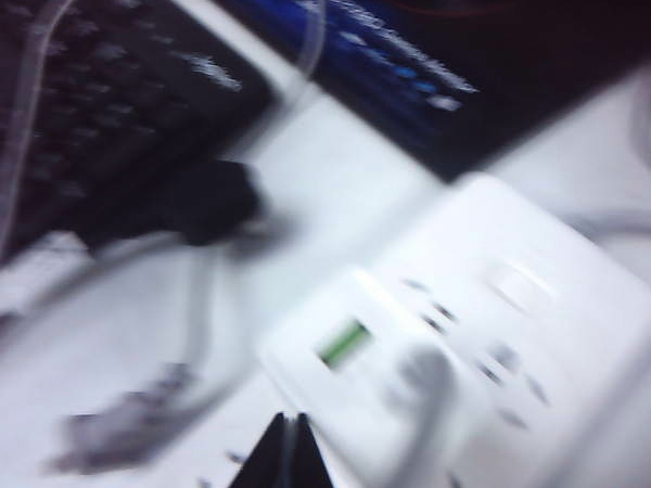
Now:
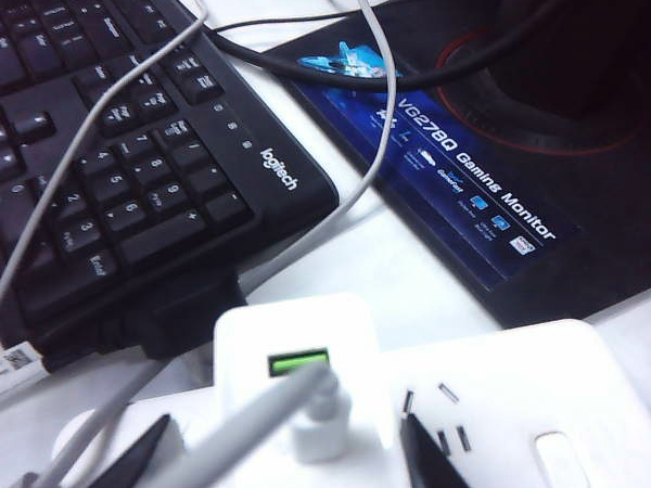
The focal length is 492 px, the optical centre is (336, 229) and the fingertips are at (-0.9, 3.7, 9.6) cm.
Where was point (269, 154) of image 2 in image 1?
[210, 62]
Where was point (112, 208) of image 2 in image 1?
[71, 137]
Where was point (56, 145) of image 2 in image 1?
[4, 91]
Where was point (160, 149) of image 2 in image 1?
[104, 75]
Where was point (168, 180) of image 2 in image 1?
[119, 102]
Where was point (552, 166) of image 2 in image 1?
[467, 26]
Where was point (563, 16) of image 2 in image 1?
out of view
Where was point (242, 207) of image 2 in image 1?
[196, 116]
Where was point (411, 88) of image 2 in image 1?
out of view
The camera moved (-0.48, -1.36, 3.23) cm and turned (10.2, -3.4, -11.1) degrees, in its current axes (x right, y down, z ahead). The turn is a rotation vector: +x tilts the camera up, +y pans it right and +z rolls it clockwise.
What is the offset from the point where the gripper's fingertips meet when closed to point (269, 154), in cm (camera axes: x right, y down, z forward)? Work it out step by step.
Same point in image 1: (210, 62)
Lens distortion: small
Without the rotation = (210, 62) rotated by (-10.2, 3.4, 11.1) degrees = (270, 139)
Disparity in y = 139 - 154 = -15 px
Pixels from centre = 139 - 229 = -90 px
Depth = (focal length * move down - pixels from centre * move ahead) / disparity = (492 * (-1.36) - (-90) * 3.23) / (-15) = (-669.12 - (-290.7)) / (-15) = -378.42 / (-15) = 25.2 cm
Right of the camera = (x - centre x) * depth / focal length = (269 - 336) * 25.2 / 492 = -3.4 cm
Down from the camera = (y - centre y) * depth / focal length = (154 - 229) * 25.2 / 492 = -3.8 cm
Offset = (right, down, depth) - fingertips = (-3.4, -3.8, 25.2) - (-0.9, 3.7, 9.6) = (-2.5, -7.5, 15.6) cm
Between the fingers? no
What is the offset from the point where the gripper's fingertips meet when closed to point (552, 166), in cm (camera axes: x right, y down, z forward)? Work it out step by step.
Same point in image 1: (467, 26)
Lens distortion: small
Without the rotation = (467, 26) rotated by (-10.2, 3.4, 11.1) degrees = (519, 149)
Disparity in x = 519 - 552 = -33 px
Pixels from centre = 519 - 336 = 183 px
Depth = (focal length * move right - pixels from centre * move ahead) / disparity = (492 * (-0.48) - 183 * 3.23) / (-33) = (-236.16 - 591.09) / (-33) = -827.25 / (-33) = 25.1 cm
Right of the camera = (x - centre x) * depth / focal length = (552 - 336) * 25.1 / 492 = 11.0 cm
Down from the camera = (y - centre y) * depth / focal length = (166 - 229) * 25.1 / 492 = -3.2 cm
Offset = (right, down, depth) - fingertips = (11.0, -3.2, 25.1) - (-0.9, 3.7, 9.6) = (11.9, -6.9, 15.5) cm
Between the fingers? no
